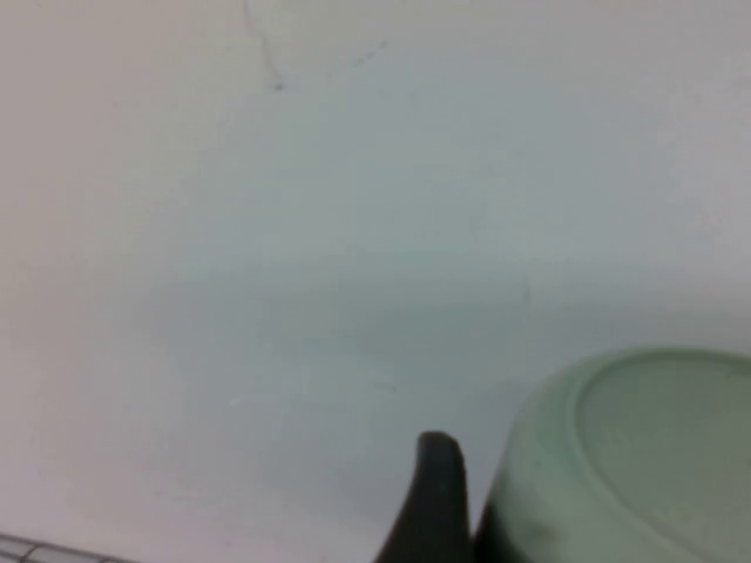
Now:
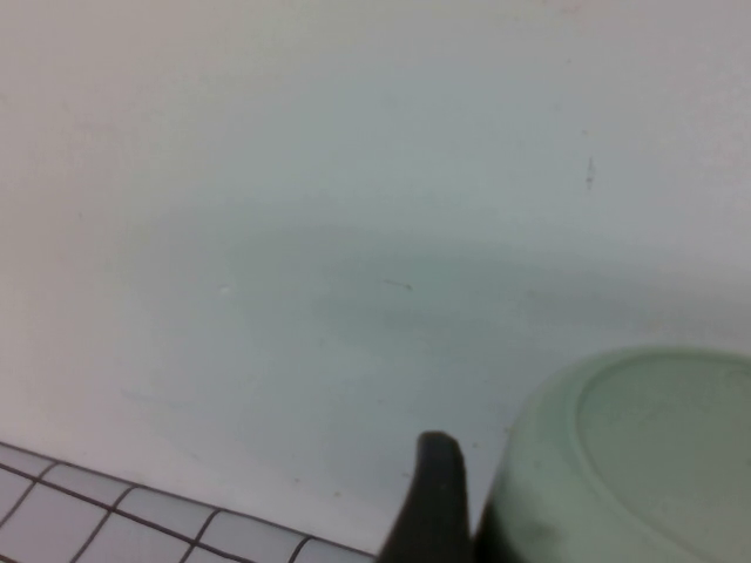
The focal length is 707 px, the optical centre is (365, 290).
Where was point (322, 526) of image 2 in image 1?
out of view
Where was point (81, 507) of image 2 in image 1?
out of view
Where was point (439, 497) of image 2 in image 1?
on the gripper
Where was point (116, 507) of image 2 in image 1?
out of view
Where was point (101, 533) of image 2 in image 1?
out of view
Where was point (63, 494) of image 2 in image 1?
out of view
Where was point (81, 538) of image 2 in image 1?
out of view
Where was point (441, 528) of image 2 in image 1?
on the gripper
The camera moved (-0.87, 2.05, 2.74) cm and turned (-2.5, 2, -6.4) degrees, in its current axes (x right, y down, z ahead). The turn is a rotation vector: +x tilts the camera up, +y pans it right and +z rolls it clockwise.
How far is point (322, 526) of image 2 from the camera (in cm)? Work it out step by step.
Match in image 1: out of view, so can't triangulate
Depth: about 29.4 cm
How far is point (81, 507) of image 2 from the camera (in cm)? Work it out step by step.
Match in image 1: out of view, so can't triangulate
Depth: about 31.8 cm
